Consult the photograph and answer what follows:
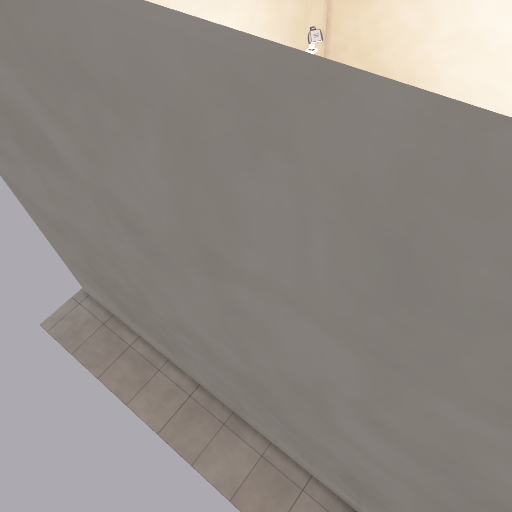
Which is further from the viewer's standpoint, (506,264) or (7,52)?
(7,52)

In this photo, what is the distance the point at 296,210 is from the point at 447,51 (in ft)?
12.134

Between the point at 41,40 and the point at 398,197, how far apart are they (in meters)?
0.893

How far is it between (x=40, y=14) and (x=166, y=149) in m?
0.381

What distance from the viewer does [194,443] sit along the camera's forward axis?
8.575 feet

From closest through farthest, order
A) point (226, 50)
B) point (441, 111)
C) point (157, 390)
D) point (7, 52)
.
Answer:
point (441, 111), point (226, 50), point (7, 52), point (157, 390)

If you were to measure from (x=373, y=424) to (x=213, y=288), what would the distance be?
25.44 inches

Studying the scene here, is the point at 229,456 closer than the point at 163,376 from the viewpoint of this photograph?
Yes

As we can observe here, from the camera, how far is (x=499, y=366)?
0.715 meters

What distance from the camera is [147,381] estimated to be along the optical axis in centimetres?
287.2

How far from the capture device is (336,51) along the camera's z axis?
4.344 metres

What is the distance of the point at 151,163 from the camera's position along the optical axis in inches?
40.95

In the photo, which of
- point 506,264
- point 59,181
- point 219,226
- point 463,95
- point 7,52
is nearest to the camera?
point 506,264

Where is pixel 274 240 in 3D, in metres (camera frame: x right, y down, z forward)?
(0.040, -0.034, 0.911)

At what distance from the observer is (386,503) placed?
1.816 metres

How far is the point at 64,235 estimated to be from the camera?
235.0 cm

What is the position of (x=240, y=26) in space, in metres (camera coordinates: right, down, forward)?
(-0.120, -1.776, 3.258)

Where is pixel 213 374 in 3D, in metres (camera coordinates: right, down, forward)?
(-0.234, 0.652, 2.318)

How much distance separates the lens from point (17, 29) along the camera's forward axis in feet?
3.323

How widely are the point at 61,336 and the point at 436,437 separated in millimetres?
2806

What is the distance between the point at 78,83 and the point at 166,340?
178.7cm

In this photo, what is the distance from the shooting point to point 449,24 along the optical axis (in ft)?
11.519

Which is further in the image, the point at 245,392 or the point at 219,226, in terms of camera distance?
the point at 245,392
